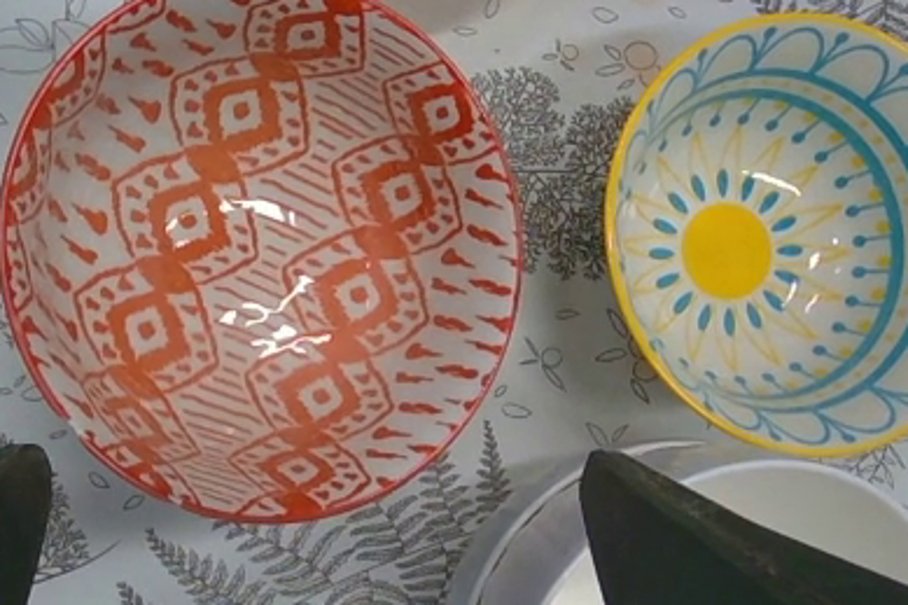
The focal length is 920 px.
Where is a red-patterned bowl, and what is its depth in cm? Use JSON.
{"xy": [260, 244], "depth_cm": 24.1}
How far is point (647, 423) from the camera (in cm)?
29.8
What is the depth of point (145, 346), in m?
0.23
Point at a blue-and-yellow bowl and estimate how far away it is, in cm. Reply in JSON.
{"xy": [811, 204], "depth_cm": 29.3}
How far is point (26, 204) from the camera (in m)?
0.18
